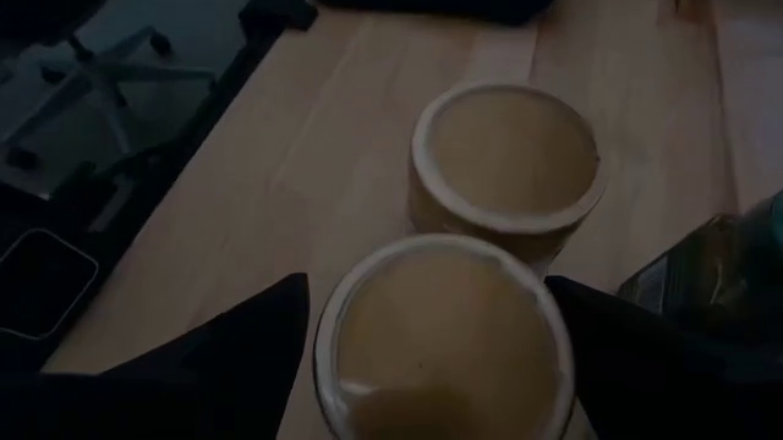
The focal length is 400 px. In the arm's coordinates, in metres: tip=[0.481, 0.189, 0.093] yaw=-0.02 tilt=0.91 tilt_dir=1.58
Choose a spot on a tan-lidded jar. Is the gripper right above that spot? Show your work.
Tan-lidded jar: at (444, 364)
Spot straight below the gripper: (433, 289)
Offset right in the picture: about 0.000 m
Offset up in the picture: about -0.023 m
Picture right, in the arm's axes = (cos(yaw), sin(yaw)) = (cos(-0.02), sin(-0.02)) = (1.000, -0.020)
Picture up, in the arm's axes = (-sin(yaw), cos(yaw)) = (0.020, 1.000)
Move = offset right * picture right + offset up * picture up = 0.000 * (1.000, -0.020) + (-0.023) * (0.020, 1.000) = (0.000, -0.023) m
New position = tip + move = (0.481, 0.189) + (0.000, -0.023) = (0.481, 0.166) m
Length of the move = sqrt(0.000^2 + (-0.023)^2) = 0.023 m
Lined up (within 0.02 m)? 0.023 >= 0.02, so no
